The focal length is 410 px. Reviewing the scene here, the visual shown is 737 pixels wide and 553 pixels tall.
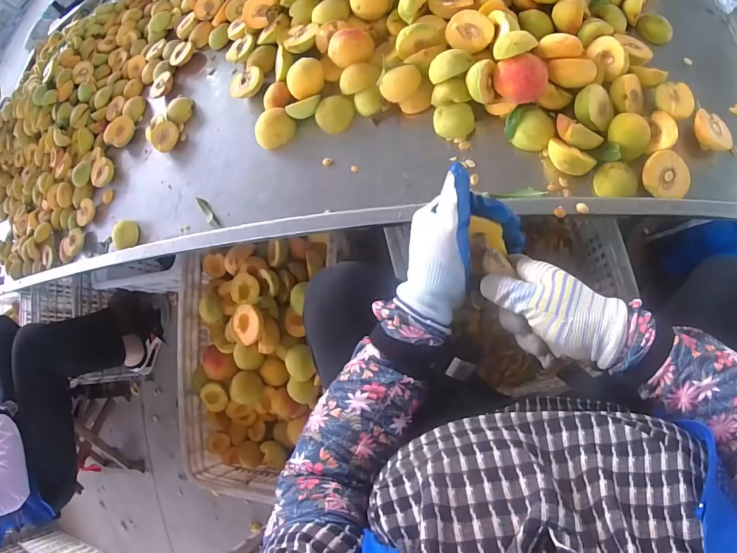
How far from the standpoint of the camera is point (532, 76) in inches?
17.08

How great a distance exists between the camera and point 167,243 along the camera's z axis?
1.920ft

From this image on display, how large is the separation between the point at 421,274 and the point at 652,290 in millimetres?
724

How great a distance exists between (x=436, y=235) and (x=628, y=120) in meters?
0.311

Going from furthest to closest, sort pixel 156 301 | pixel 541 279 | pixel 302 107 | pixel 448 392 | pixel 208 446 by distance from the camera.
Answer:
pixel 156 301, pixel 208 446, pixel 302 107, pixel 448 392, pixel 541 279

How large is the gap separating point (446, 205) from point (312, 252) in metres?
0.467

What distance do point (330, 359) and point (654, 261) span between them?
0.728m

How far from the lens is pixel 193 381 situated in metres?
0.779

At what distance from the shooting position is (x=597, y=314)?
0.285m

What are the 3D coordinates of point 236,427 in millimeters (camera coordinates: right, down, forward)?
(-298, 311, 820)

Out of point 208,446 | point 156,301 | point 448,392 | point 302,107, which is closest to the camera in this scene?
point 448,392

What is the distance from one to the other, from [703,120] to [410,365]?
50.1cm

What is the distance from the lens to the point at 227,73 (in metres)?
0.691

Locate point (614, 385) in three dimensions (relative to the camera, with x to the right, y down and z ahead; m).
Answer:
(0.296, 0.130, 0.424)

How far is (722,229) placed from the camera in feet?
1.616

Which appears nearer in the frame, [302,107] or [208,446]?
[302,107]

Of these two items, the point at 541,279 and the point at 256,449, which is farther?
the point at 256,449

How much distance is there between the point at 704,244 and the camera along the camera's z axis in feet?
1.765

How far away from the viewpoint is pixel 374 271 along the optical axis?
1.576 feet

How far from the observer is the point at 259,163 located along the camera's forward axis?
619 millimetres

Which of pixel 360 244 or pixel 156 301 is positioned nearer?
pixel 360 244

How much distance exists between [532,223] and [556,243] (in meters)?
0.073

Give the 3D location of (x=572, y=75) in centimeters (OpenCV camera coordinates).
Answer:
(23.8, -26.2, 43.0)
